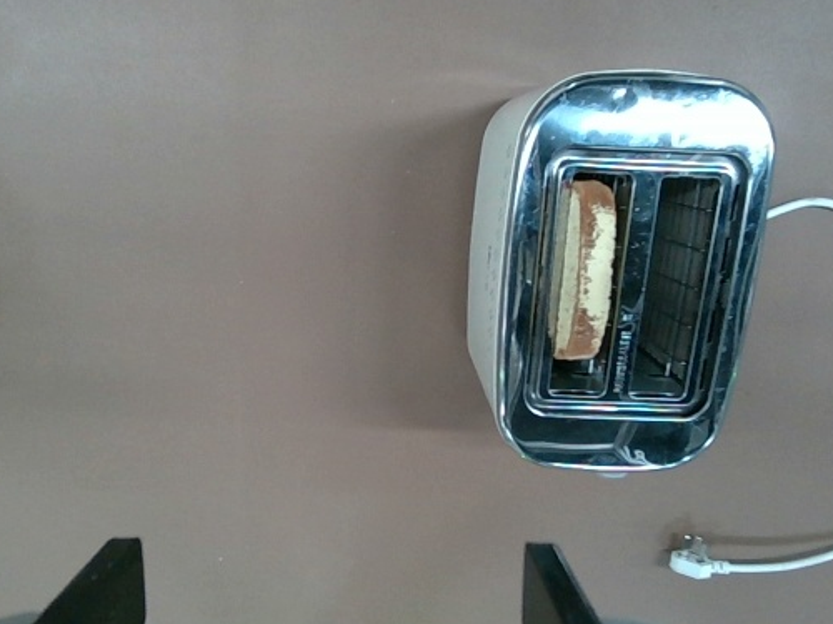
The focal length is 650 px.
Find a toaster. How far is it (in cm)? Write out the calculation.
Location: (503, 277)
Edges: (593, 468), (635, 72)
Span in pixels = √((635 − 593)² + (468 − 72)²) = 398 px
Physical span ≈ 24.5 cm
Depth = focal length × physical span / span in pixels = 650 × 24.5 / 398 = 40.0 cm
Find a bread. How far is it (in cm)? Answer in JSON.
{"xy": [583, 263], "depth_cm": 34.5}
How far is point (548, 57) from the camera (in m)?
0.526
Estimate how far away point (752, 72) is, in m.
0.528
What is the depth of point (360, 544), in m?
0.648
